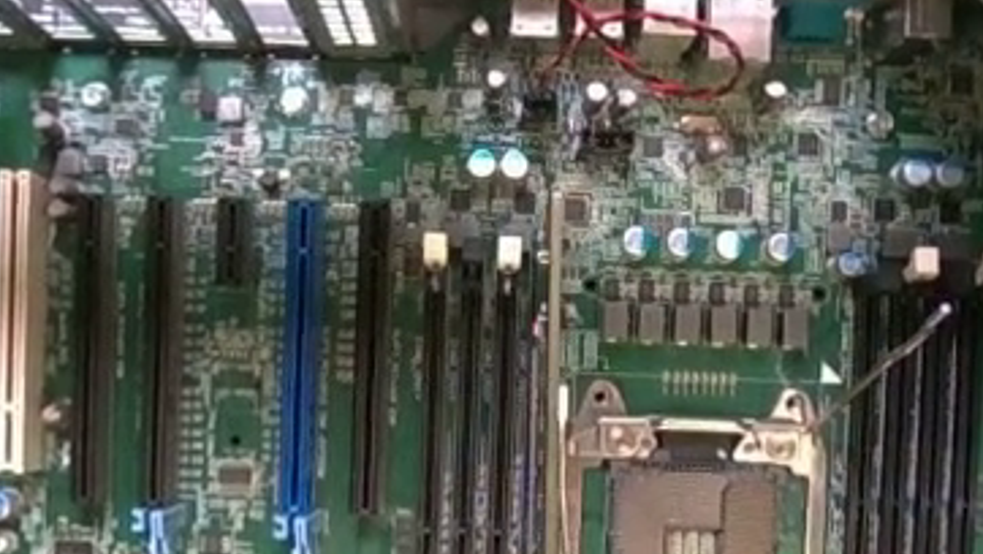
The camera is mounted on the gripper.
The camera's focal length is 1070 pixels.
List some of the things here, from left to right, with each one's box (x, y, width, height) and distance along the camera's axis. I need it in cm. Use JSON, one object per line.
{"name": "black memory slot", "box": [71, 196, 46, 315], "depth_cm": 30.6}
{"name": "black memory slot", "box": [141, 198, 46, 310], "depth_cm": 30.6}
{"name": "black memory slot", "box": [350, 201, 44, 315], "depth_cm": 30.4}

